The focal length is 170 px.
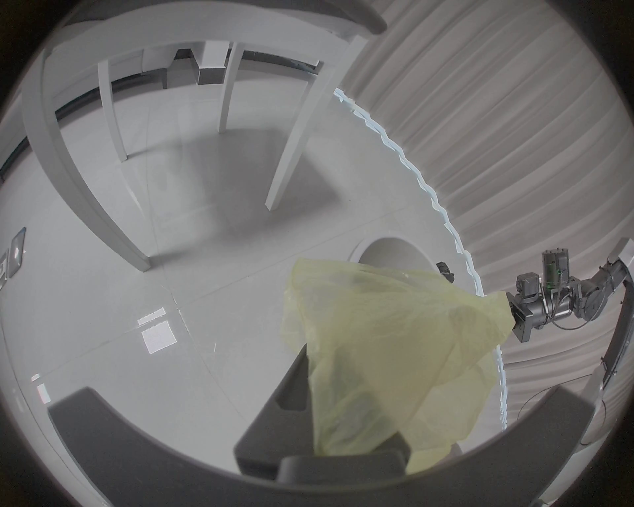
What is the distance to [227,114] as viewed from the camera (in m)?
0.41

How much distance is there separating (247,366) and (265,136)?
2.353 ft

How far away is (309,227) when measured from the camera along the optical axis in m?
0.48

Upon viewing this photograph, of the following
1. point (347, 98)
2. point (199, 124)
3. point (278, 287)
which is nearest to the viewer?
point (278, 287)

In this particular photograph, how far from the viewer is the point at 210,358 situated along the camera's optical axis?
0.854 ft

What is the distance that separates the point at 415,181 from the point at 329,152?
2.517 ft

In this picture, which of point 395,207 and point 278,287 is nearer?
point 278,287

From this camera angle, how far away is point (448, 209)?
1049 millimetres

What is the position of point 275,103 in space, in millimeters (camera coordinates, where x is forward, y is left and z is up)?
(691, 217, 784)

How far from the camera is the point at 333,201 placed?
1.858 ft

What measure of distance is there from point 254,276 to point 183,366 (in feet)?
0.78

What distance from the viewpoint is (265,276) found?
0.37m

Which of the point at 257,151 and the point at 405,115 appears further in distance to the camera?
the point at 405,115

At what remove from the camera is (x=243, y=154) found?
18.67 inches

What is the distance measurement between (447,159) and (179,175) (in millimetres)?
1457

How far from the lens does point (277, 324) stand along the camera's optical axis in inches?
13.58

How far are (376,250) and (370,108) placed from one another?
5.160ft

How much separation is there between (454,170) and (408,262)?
1.21 metres

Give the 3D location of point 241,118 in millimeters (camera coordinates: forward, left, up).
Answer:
(540, 304, 553)

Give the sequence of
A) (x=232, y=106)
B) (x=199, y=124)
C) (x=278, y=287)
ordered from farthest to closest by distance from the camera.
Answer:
(x=232, y=106), (x=199, y=124), (x=278, y=287)

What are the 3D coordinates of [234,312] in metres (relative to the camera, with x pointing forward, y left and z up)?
(0.314, 0.167, -0.117)

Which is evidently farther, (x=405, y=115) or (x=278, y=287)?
(x=405, y=115)

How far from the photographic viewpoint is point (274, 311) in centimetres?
35.3
